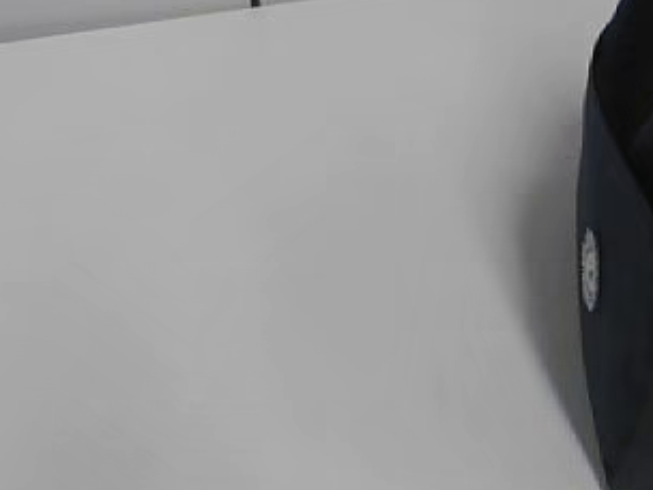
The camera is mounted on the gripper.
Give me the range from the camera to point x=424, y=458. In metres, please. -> Roughly 0.432 m from the viewpoint.
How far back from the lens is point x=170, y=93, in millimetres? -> I'd estimate 614 mm.
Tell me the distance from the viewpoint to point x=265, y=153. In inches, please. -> Around 22.5 in.
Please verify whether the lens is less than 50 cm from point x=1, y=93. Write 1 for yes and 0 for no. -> 0
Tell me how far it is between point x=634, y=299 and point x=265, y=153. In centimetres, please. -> Around 25.2 cm, point to point.
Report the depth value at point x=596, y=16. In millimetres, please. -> It's about 653 mm away.
